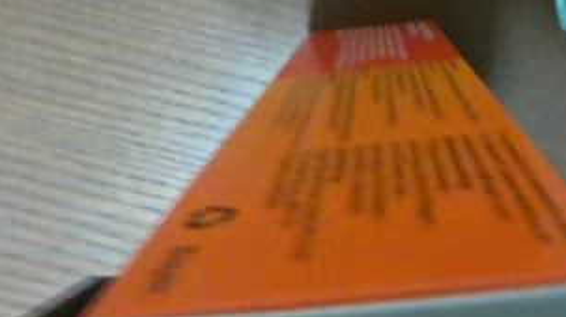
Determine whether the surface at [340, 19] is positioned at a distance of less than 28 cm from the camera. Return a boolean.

true

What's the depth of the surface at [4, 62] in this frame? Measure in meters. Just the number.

0.19

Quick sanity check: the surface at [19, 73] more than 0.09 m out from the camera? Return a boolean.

true

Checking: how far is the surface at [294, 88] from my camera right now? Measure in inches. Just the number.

5

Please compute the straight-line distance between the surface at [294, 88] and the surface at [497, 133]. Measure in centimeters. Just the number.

5

